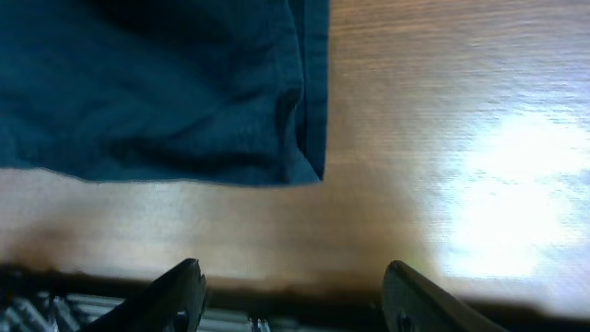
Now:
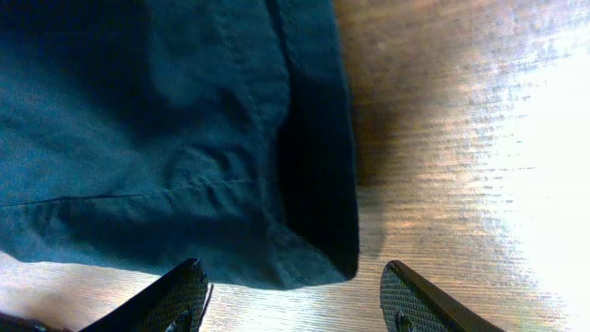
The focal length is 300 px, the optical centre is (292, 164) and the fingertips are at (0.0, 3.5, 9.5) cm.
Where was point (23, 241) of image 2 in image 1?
[97, 166]
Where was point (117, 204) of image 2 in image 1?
[182, 144]
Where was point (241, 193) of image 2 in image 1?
[267, 138]
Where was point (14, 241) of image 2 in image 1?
[85, 167]
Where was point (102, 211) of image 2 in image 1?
[170, 148]
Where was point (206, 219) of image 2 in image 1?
[242, 153]
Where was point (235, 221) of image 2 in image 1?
[261, 156]
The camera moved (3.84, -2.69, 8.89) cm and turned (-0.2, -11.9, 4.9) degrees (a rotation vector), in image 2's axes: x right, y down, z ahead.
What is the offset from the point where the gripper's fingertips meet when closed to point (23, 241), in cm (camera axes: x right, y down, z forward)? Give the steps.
In image 1: (97, 166)
Lens distortion: small
With the camera's turn undone = (97, 166) rotated by (0.2, 11.9, -4.9) degrees = (177, 177)
Parallax in x = 177 - 23 = 154 px
Pixels from centre = 177 - 292 = -115 px
Depth = (focal length * move right - pixels from centre * move ahead) / parallax = (300 * 3.84 - (-115) * 8.89) / 154 = (1152 - (-1022.35)) / 154 = 2174.35 / 154 = 14.1 cm
Right of the camera ≈ -12.8 cm
Down from the camera ≈ 3.6 cm
From the fingertips = (right, down, depth) - fingertips = (-12.8, 3.6, 14.1) - (0.0, 3.5, 9.5) = (-12.8, 0.1, 4.6) cm
Between the fingers? no
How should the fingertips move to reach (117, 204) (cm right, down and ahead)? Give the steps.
In image 1: (182, 144)
Lens distortion: small
With the camera's turn undone = (182, 144) rotated by (0.2, 11.9, -4.9) degrees = (247, 150)
Parallax in x = 247 - 117 = 130 px
Pixels from centre = 247 - 292 = -45 px
Depth = (focal length * move right - pixels from centre * move ahead) / parallax = (300 * 3.84 - (-45) * 8.89) / 130 = (1152 - (-400.05)) / 130 = 1552.05 / 130 = 11.9 cm
Right of the camera = (x - centre x) * depth / focal length = (117 - 292) * 11.9 / 300 = -6.9 cm
Down from the camera = (y - centre y) * depth / focal length = (204 - 164) * 11.9 / 300 = 1.6 cm
From the fingertips = (right, down, depth) - fingertips = (-6.9, 1.6, 11.9) - (0.0, 3.5, 9.5) = (-6.9, -1.9, 2.4) cm
Between the fingers? no
